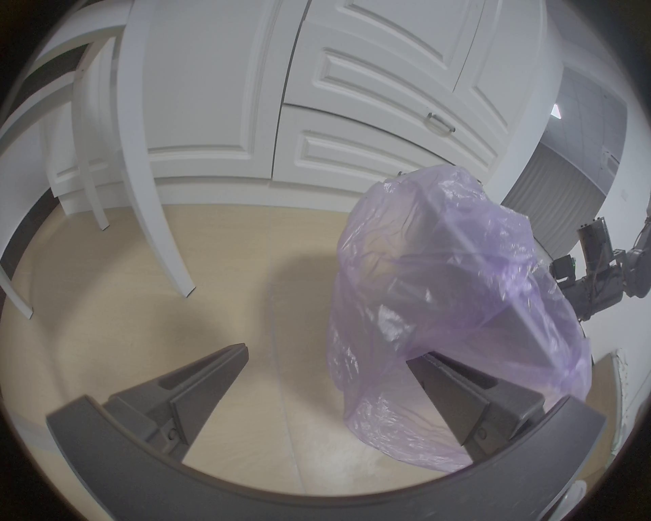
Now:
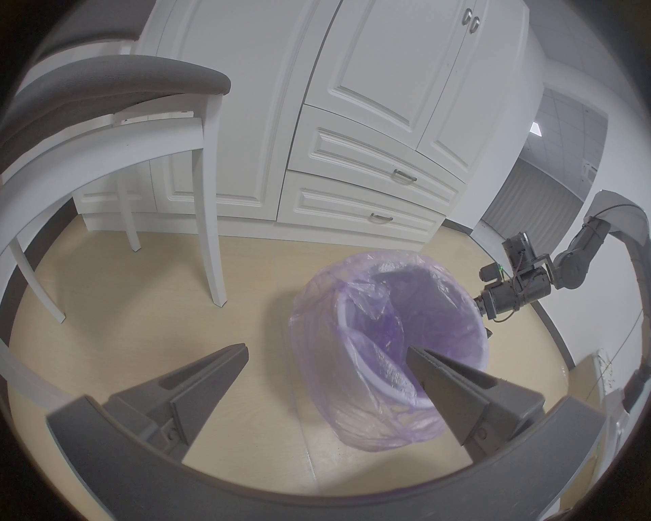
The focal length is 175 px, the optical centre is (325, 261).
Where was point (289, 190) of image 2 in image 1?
[287, 133]
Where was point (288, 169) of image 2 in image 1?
[284, 103]
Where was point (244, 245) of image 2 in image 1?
[231, 214]
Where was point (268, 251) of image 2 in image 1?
[261, 220]
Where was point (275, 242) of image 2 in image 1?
[271, 209]
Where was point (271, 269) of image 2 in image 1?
[263, 242]
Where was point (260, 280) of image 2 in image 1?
[245, 258]
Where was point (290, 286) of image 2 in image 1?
[288, 265]
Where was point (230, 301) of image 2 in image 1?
[199, 289]
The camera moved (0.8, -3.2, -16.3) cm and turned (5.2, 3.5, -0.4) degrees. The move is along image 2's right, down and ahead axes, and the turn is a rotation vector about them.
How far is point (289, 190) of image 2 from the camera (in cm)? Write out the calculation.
Same point in image 1: (287, 133)
Lens distortion: too large to triangulate
Depth ≈ 51.2 cm
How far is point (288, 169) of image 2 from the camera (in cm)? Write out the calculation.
Same point in image 1: (284, 103)
Lens distortion: too large to triangulate
Depth ≈ 46.3 cm
